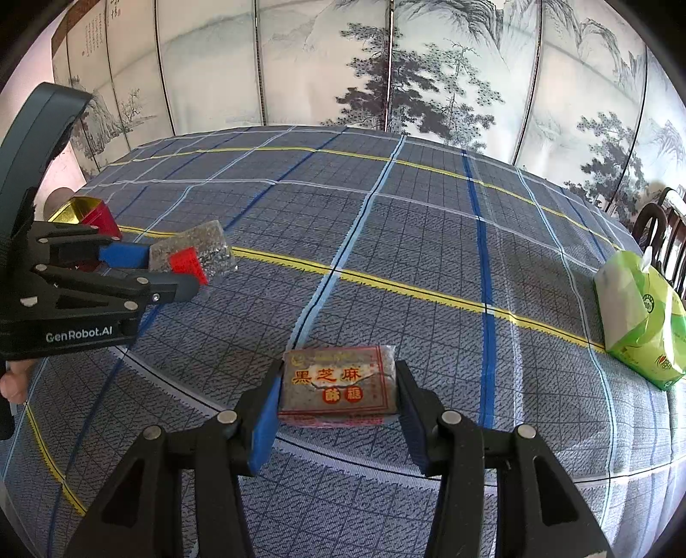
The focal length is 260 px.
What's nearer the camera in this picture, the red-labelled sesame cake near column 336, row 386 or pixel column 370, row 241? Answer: red-labelled sesame cake near column 336, row 386
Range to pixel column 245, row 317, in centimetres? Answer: 14.7
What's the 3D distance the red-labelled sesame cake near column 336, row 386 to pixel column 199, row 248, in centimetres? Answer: 12.1
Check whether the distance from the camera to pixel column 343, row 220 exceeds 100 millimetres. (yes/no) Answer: Yes.
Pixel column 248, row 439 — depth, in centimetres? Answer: 6.9
